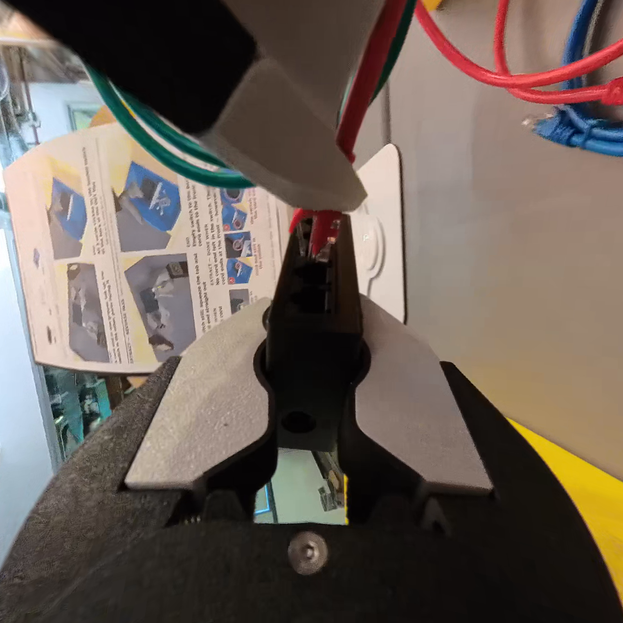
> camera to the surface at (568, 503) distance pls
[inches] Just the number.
2
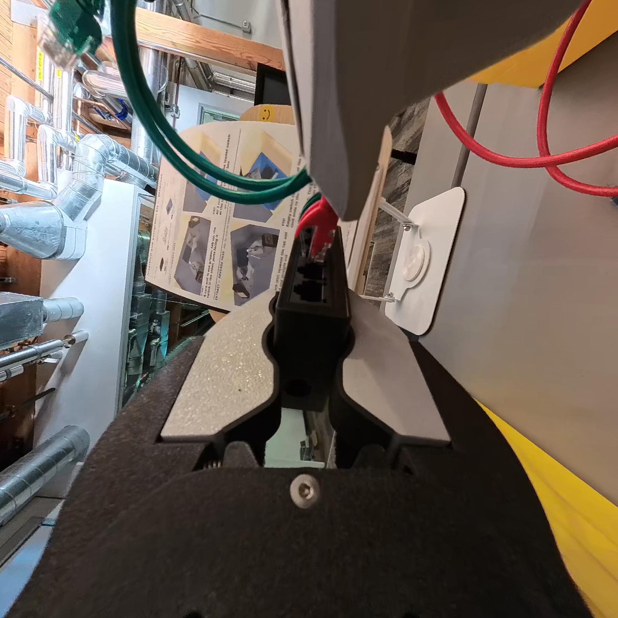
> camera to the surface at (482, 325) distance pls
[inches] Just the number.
12
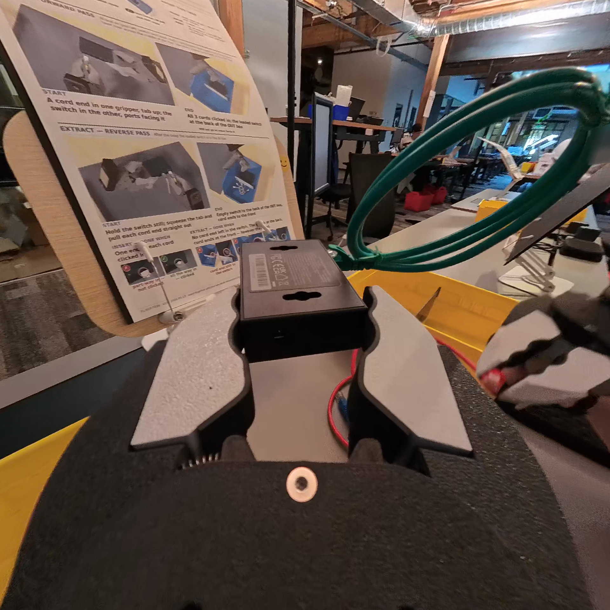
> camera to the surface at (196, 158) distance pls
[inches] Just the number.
13
